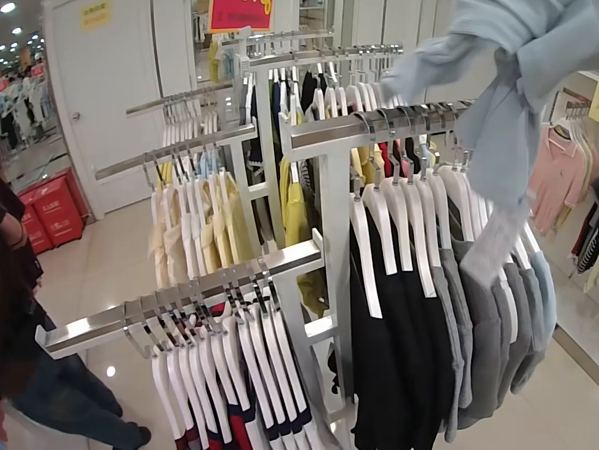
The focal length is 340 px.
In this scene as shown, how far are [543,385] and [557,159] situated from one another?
3.843ft

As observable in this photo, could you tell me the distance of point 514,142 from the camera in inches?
10.14

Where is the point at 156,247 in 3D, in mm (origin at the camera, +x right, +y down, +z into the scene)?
(-330, 47, 721)

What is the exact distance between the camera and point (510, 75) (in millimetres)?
221

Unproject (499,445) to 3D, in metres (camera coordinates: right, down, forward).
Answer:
(0.900, 1.111, 1.182)

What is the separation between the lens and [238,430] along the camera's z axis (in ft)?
1.295

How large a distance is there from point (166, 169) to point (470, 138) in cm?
71.0

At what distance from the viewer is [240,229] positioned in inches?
35.47

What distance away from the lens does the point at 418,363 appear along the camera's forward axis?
0.323m

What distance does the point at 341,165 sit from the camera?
0.341m

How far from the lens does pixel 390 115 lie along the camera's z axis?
0.328m

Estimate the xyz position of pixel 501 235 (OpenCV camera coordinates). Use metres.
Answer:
(0.211, 0.011, 0.311)

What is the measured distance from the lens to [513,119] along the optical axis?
245mm

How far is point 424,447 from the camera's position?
1.119ft
